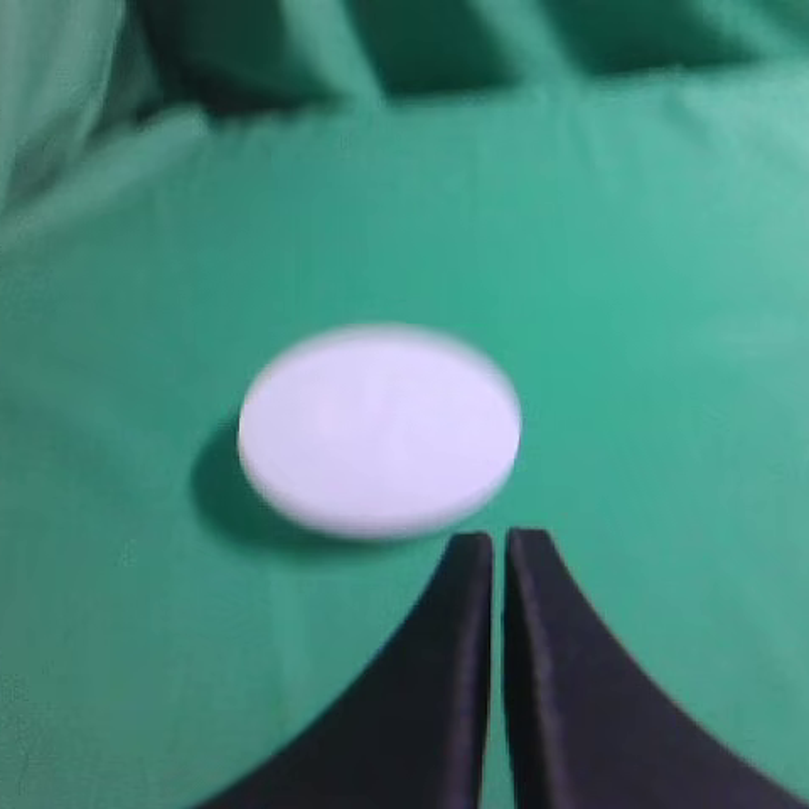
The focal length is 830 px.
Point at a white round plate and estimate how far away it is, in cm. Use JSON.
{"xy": [380, 430], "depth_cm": 35.0}
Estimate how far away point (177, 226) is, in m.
0.522
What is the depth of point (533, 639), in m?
0.088
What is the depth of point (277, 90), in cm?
66.4
